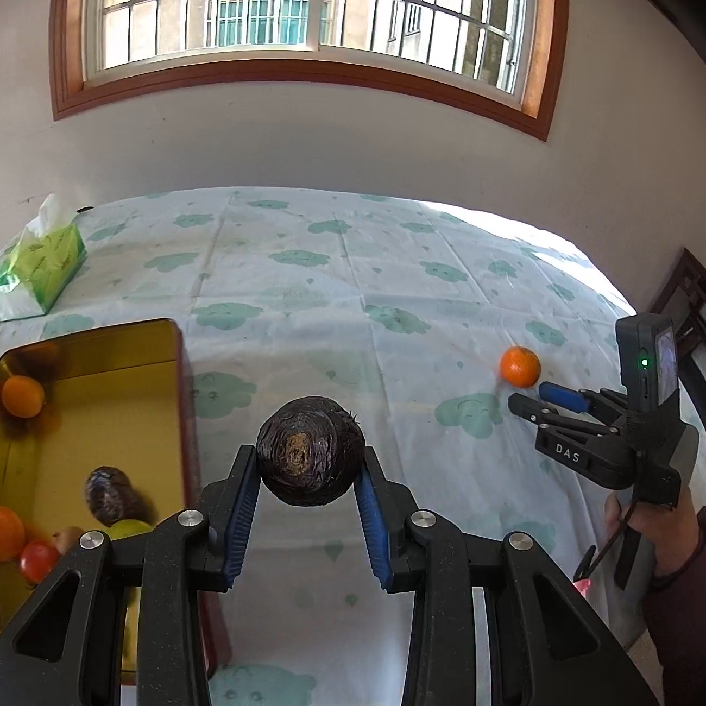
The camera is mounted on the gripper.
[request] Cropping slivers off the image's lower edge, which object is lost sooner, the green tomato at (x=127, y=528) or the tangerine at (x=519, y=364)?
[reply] The green tomato
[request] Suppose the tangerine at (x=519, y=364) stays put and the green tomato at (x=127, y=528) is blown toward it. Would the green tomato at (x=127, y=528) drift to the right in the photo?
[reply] Yes
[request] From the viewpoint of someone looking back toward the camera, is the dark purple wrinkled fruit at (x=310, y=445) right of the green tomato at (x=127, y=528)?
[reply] No
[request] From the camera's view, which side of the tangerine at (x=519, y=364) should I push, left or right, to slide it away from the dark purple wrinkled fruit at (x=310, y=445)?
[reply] Left
